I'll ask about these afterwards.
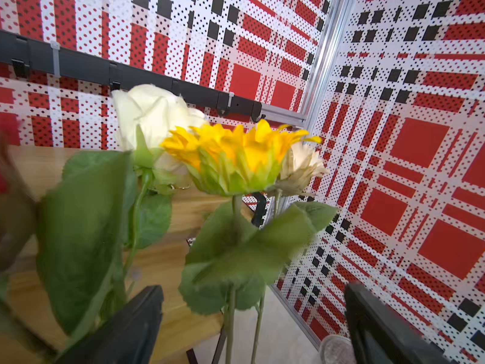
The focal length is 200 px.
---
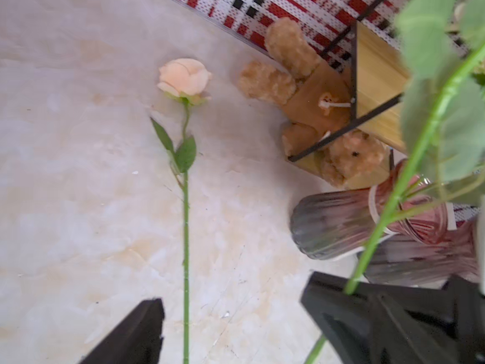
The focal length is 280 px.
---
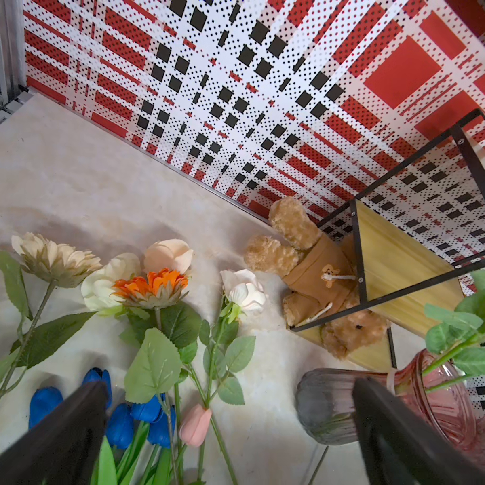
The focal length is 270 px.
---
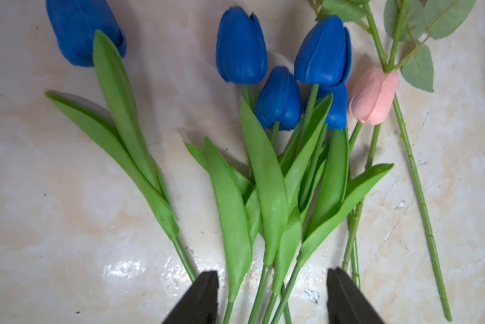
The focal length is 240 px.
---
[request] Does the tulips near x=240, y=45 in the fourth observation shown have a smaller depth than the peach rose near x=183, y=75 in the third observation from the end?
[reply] Yes
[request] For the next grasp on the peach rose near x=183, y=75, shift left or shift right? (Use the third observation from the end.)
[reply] left
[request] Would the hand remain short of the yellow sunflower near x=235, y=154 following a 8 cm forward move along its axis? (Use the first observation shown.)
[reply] No
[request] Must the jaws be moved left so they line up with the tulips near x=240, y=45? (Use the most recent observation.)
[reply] Yes
